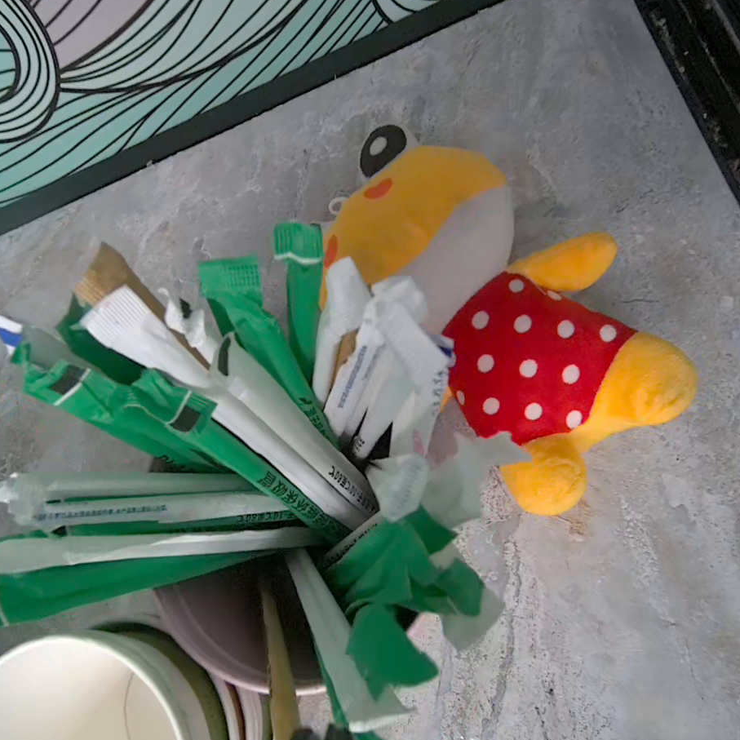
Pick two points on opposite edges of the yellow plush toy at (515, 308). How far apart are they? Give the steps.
Real size ~ 19.7 cm
Edge pixels: (372, 132), (615, 432)
Size in pixels = sqrt((615 - 372)**2 + (432 - 132)**2) = 386 px
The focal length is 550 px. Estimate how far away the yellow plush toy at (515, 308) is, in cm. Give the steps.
Depth = focal length * real size / size in pixels = 550 * 19.7 / 386 = 28.1 cm
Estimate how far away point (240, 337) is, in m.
0.151
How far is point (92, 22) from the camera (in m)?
0.358
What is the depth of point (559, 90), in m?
0.350
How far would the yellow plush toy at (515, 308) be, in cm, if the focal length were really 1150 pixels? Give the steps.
Depth = focal length * real size / size in pixels = 1150 * 19.7 / 386 = 58.7 cm
